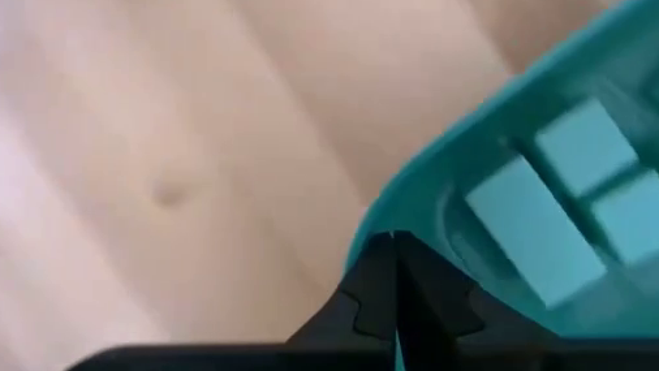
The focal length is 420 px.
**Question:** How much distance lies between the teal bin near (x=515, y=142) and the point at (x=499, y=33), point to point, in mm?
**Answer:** approximately 51 mm

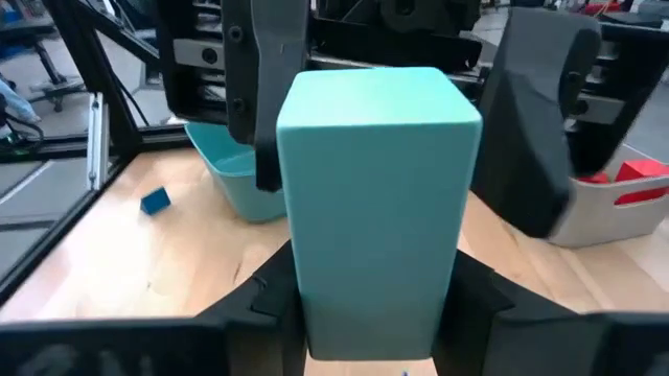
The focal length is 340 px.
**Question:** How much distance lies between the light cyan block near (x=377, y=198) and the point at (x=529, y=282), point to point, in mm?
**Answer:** approximately 310 mm

